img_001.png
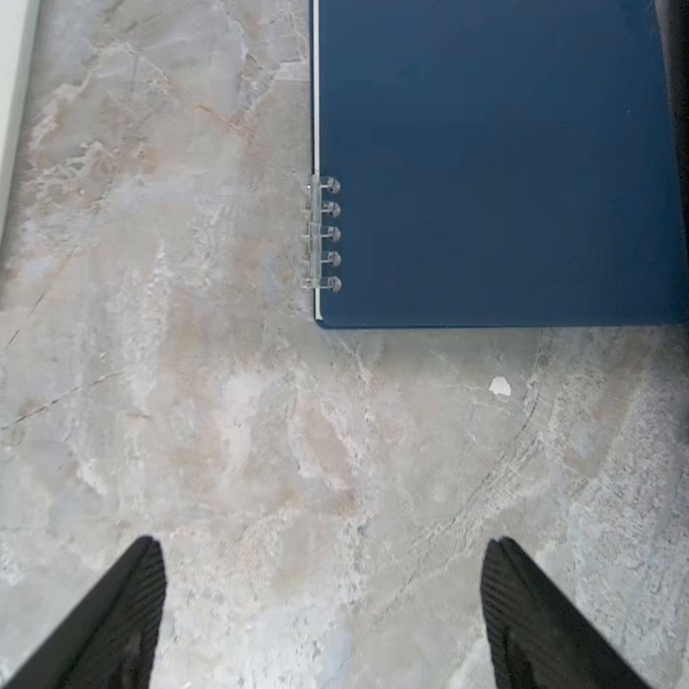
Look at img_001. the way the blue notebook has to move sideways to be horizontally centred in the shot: left.
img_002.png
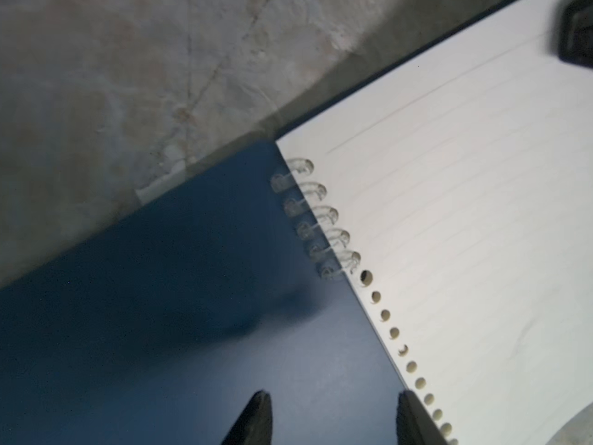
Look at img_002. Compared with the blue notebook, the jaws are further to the right in the image.
